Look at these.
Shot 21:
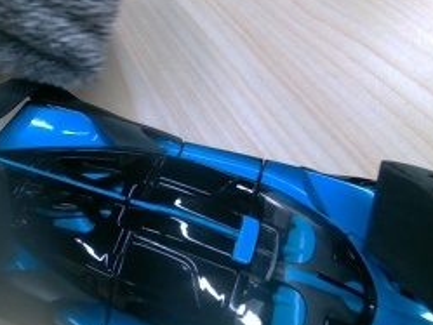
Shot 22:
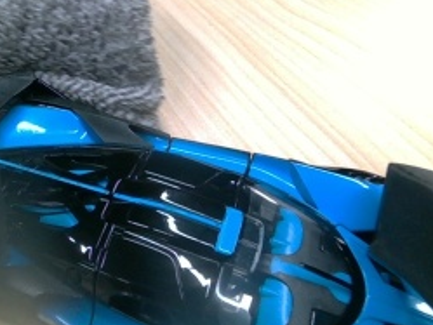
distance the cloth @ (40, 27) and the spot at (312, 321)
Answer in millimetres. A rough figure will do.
Around 112mm.
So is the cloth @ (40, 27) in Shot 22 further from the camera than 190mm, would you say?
No.
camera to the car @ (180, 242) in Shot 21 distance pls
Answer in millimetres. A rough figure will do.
Around 85mm.
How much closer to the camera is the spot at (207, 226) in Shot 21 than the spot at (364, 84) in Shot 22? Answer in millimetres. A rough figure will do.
80mm.
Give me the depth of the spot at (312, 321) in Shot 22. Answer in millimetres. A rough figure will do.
Around 85mm.
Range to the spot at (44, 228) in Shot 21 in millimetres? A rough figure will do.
Around 80mm.
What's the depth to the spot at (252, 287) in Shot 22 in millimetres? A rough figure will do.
Around 85mm.
